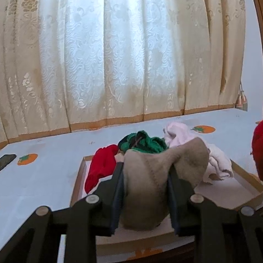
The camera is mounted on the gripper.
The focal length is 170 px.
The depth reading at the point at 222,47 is 63.0 cm.
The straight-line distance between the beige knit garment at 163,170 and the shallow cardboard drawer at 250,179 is 24.0 cm.
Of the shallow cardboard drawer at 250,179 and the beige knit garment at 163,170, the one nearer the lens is the beige knit garment.
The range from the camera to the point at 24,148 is 56.6 cm.
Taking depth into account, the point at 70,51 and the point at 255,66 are 99.9 cm apart.
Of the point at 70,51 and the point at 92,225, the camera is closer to the point at 92,225.
